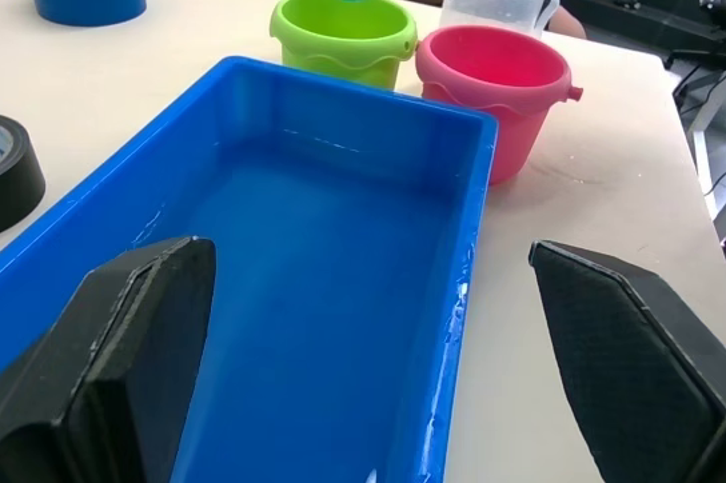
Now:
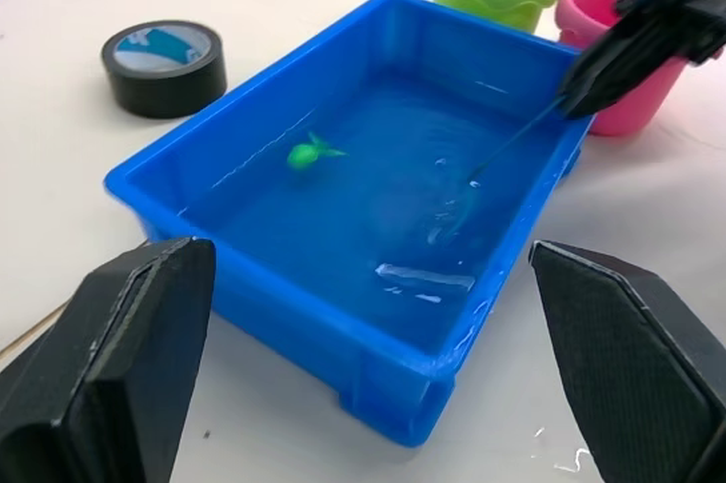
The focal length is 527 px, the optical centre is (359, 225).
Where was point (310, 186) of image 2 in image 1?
hidden
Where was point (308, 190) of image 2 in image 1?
hidden
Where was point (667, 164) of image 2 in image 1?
[549, 206]
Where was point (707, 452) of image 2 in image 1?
on the gripper
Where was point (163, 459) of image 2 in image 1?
on the gripper
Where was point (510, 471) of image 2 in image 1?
out of view
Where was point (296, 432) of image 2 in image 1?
out of view
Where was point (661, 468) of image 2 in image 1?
on the gripper
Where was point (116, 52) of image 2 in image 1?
out of view
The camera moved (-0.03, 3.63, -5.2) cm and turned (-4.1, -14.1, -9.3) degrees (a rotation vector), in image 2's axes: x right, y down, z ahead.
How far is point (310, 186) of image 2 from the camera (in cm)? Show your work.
Match in image 1: hidden, so can't triangulate
Estimated depth ≈ 32.9 cm
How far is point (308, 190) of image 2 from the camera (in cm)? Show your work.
Match in image 1: hidden, so can't triangulate
Estimated depth ≈ 32.7 cm
